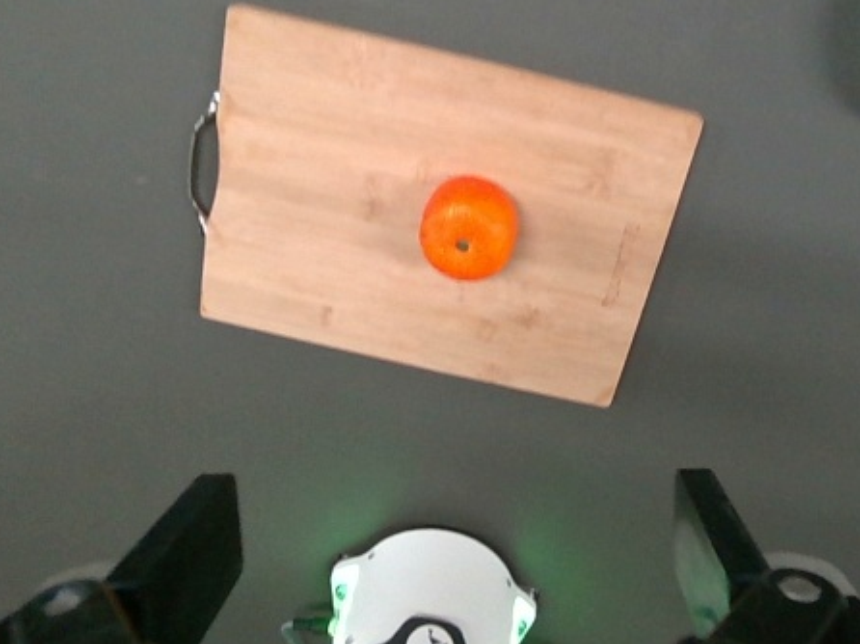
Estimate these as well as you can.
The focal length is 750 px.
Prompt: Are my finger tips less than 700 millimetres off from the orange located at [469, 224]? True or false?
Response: True

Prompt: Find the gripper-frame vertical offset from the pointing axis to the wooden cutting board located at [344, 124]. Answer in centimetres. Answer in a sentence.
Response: In the gripper's frame, the vertical correction needed to align with the wooden cutting board located at [344, 124] is 11.0 centimetres up.

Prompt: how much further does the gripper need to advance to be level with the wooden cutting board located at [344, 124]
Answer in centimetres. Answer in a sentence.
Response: Only counting the approach direction, the wooden cutting board located at [344, 124] is forward of the fingertip plane by 37.2 centimetres.

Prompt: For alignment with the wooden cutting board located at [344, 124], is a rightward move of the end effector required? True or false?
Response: False

